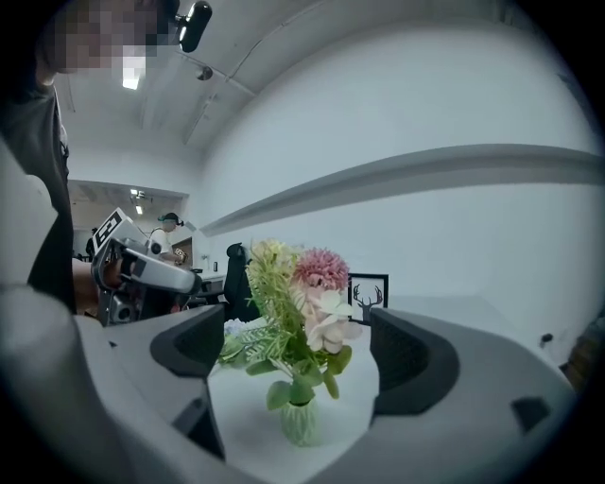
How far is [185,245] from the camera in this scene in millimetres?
2599

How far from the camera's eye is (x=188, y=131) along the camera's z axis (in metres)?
1.856

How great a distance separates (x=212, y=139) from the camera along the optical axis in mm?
2052

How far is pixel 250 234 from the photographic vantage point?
4.933ft

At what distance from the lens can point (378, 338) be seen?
0.218 ft

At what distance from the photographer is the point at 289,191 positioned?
3.337 ft

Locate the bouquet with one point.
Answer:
(305, 301)

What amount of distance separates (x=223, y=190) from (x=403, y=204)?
1822 millimetres

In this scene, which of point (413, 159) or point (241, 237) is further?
point (241, 237)

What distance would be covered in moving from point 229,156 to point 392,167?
1.821 metres

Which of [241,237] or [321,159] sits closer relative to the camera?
[321,159]

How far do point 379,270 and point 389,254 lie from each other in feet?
0.355

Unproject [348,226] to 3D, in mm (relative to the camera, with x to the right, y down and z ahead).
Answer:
(327, -93, 862)

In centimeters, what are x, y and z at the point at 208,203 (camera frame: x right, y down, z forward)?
(-132.0, -56.5, 191.7)

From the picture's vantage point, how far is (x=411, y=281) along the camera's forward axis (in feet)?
2.052

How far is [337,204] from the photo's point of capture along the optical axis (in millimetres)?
910

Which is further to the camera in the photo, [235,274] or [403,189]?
[235,274]

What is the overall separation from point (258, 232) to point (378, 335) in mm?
1420
